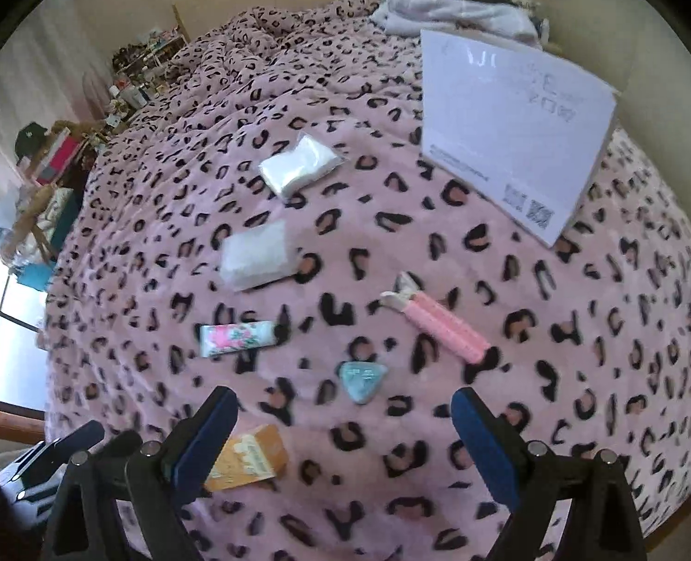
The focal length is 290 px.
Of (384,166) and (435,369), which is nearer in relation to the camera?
(435,369)

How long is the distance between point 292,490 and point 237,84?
0.883m

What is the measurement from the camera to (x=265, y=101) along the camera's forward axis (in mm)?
503

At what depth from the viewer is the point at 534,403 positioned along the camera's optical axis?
205mm

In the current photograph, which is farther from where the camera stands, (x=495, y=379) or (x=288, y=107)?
(x=288, y=107)

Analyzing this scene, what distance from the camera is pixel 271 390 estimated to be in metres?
0.267

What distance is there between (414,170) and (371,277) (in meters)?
0.152

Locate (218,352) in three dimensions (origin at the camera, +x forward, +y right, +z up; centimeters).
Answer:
(29.0, -14.2, -7.8)

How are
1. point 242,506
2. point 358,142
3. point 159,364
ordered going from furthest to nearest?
point 358,142, point 159,364, point 242,506

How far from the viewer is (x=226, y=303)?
311mm

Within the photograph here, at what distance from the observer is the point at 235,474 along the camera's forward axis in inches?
7.95

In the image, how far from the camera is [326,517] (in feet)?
0.663

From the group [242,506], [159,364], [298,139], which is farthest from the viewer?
[298,139]

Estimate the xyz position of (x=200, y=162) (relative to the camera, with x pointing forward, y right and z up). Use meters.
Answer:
(0.456, -0.269, 0.230)

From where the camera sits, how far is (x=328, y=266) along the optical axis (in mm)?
296

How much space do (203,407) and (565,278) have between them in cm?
32.7

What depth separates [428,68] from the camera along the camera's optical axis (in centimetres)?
23.3

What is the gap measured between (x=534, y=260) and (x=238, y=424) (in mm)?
357

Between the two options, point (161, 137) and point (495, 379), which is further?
point (161, 137)

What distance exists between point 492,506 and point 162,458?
27.1 centimetres

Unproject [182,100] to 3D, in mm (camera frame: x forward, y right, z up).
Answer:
(658, -503, 584)

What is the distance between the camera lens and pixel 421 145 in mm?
358

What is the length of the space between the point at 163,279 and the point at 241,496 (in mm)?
308
